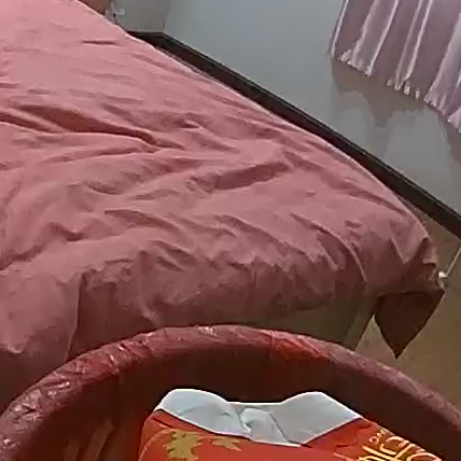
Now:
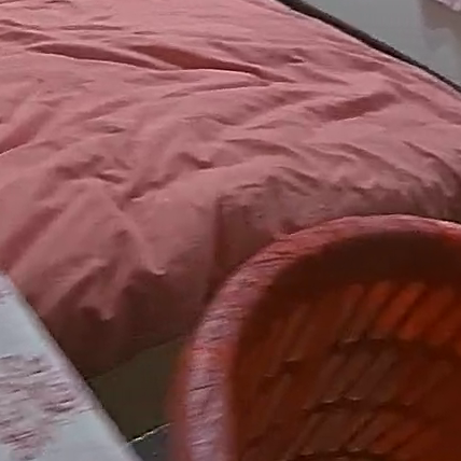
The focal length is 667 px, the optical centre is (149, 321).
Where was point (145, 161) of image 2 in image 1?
[14, 231]
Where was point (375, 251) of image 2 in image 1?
[192, 366]
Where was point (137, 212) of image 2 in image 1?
out of view
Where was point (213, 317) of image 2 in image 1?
out of view
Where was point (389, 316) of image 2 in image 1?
hidden
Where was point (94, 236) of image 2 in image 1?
out of view
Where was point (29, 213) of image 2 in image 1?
out of view
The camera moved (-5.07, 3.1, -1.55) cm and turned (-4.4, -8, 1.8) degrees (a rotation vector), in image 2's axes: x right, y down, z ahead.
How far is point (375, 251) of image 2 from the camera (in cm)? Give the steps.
Match in image 1: (192, 366)
Lens distortion: too large to triangulate
Depth by eye ≈ 32.3 cm
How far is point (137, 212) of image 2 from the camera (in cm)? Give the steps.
Match in image 1: out of view, so can't triangulate
Depth by eye ≈ 72.4 cm
